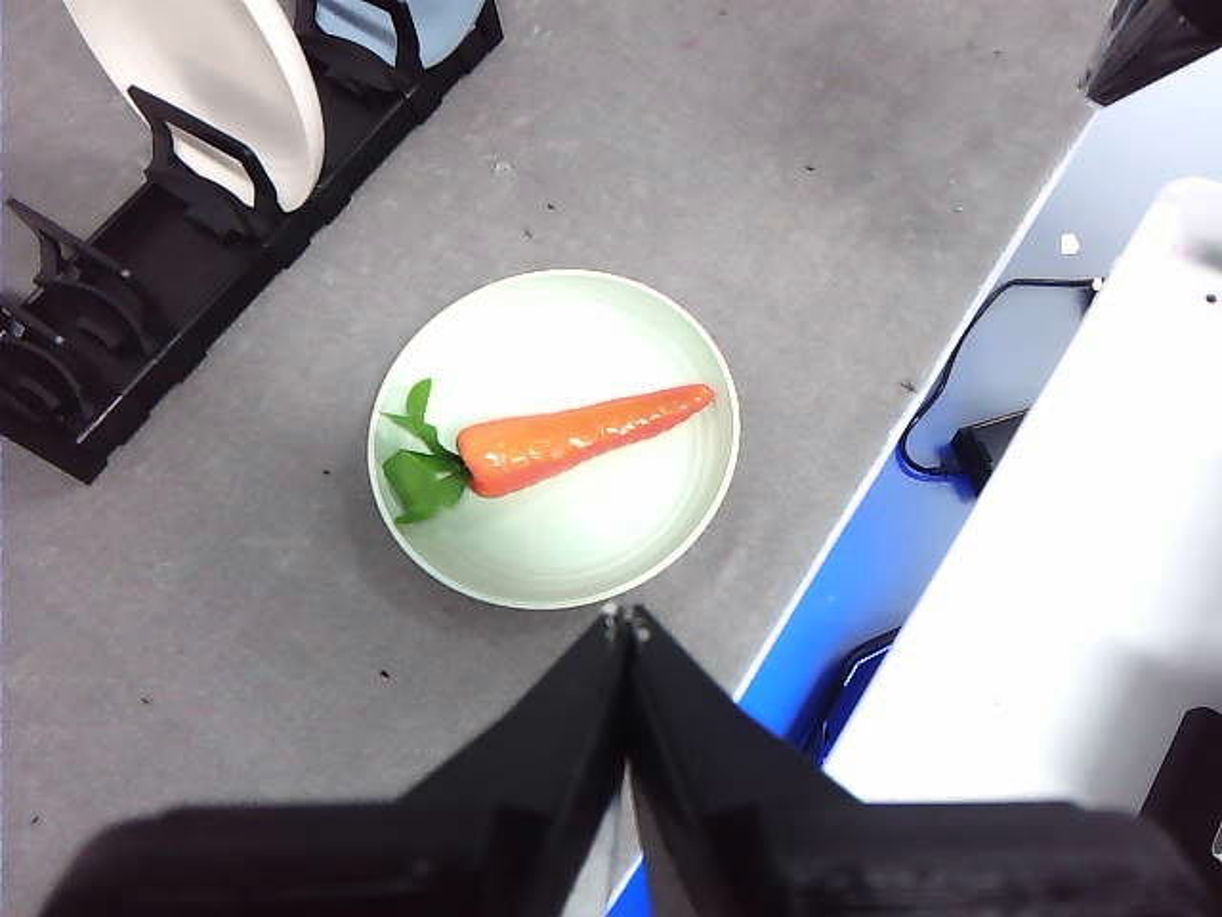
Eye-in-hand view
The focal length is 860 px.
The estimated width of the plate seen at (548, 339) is 199 mm.
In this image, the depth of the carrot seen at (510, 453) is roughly 451 mm.
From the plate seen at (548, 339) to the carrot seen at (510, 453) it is 86 mm.
